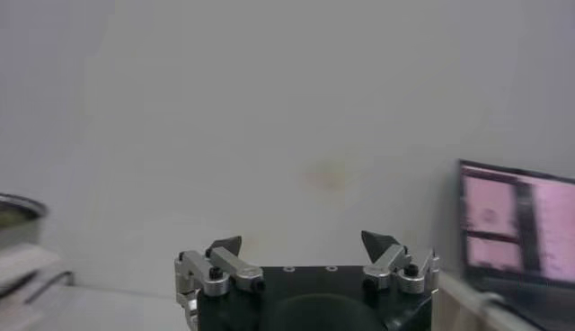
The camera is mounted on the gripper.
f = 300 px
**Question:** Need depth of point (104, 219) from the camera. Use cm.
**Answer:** about 63.2 cm

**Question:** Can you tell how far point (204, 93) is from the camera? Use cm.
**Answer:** about 64.3 cm

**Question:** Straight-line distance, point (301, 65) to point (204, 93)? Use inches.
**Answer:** about 8.8 in

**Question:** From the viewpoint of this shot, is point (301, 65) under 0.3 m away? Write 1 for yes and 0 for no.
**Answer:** 0

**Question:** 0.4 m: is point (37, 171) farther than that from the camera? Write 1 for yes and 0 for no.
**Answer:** 1

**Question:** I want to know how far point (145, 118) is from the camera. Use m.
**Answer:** about 0.637 m

